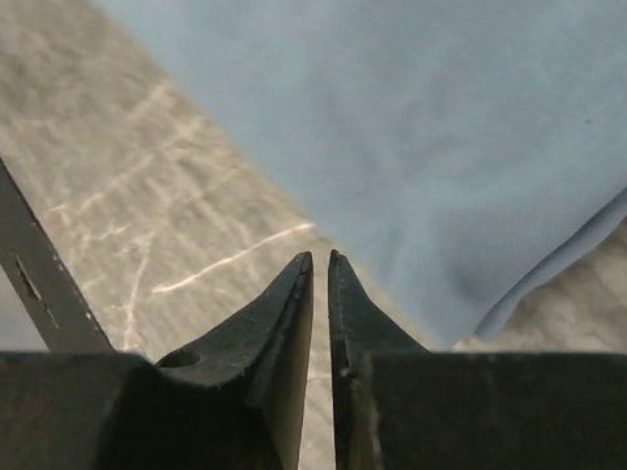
From where the camera stands, is the spot at (73, 256) or the spot at (541, 233) closer?
=> The spot at (541, 233) is the nearer one.
What depth would a depth sensor at the camera report for the spot at (617, 454)?
=> The depth is 3.0cm.
Let me know whether the spot at (303, 468) is farther from the camera than 70cm.
=> No
